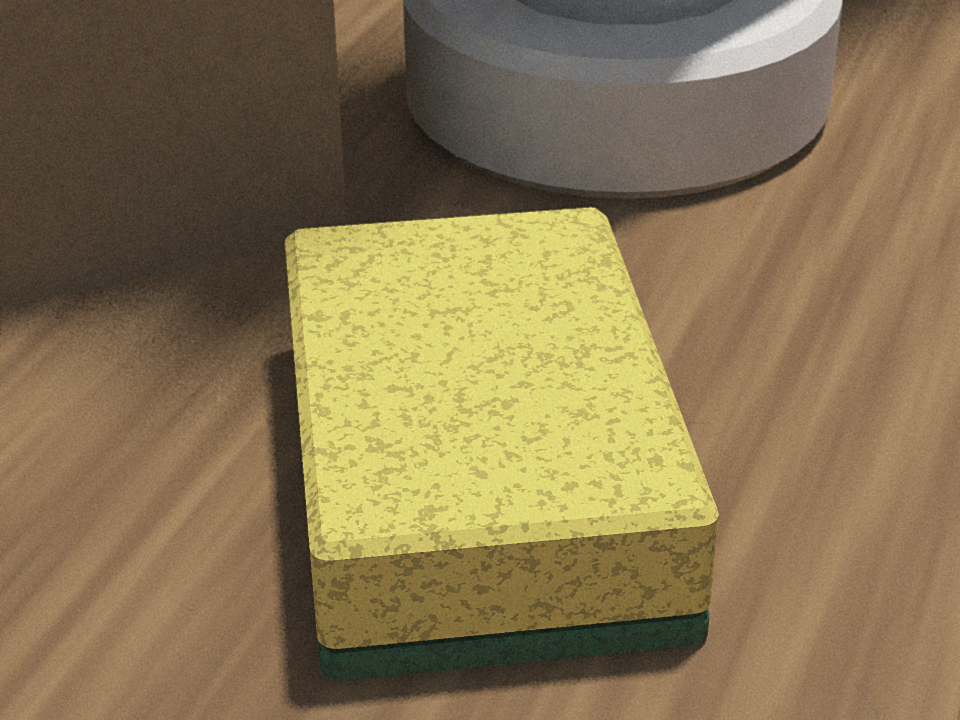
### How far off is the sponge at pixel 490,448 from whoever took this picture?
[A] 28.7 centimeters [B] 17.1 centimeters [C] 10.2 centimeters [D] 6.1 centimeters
[A] 28.7 centimeters

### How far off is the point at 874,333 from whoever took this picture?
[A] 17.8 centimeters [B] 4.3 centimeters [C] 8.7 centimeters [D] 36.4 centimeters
[D] 36.4 centimeters

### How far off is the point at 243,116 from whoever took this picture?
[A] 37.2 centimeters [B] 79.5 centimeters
[A] 37.2 centimeters

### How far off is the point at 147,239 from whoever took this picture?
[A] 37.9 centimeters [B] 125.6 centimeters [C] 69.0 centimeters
[A] 37.9 centimeters

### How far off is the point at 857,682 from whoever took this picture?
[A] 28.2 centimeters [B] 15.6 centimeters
[A] 28.2 centimeters

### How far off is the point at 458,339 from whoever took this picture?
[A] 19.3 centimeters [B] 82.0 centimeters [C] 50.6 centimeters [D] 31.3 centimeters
[D] 31.3 centimeters

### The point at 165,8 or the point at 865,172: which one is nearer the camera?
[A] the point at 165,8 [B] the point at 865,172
[A] the point at 165,8

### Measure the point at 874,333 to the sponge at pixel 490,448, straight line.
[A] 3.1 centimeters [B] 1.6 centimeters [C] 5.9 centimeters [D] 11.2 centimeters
[D] 11.2 centimeters

